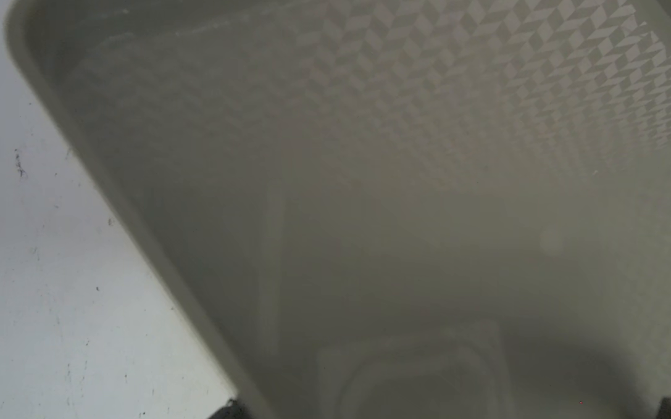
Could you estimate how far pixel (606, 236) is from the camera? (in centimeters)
It's roughly 10.5 cm from the lens.
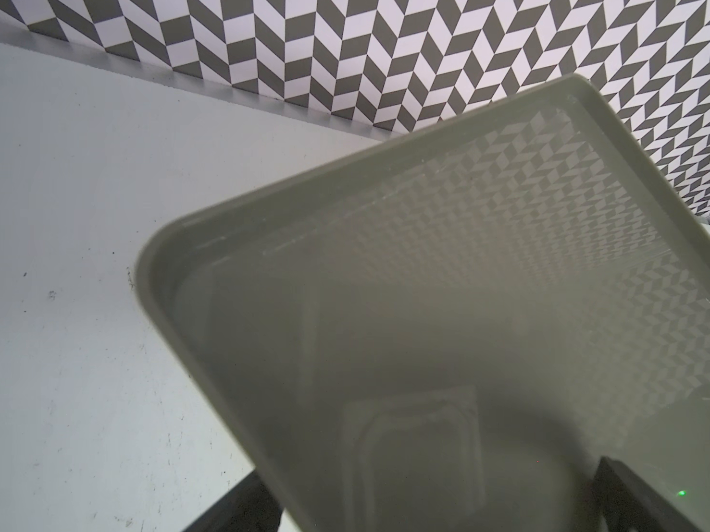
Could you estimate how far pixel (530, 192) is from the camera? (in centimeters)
It's roughly 11.3 cm from the lens.
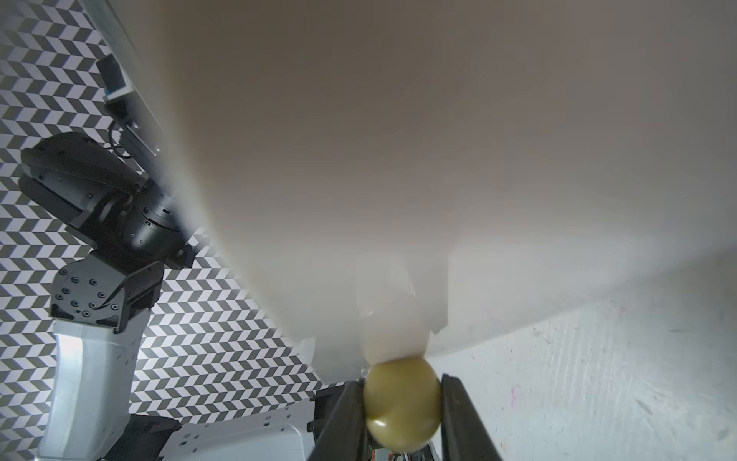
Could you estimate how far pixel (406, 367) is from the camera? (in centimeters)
It's roughly 8.8 cm from the lens.
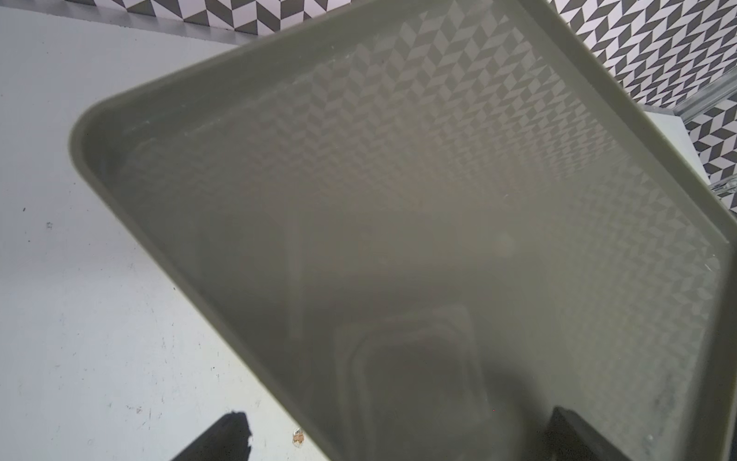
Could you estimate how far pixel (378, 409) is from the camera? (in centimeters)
It's roughly 9.0 cm from the lens.
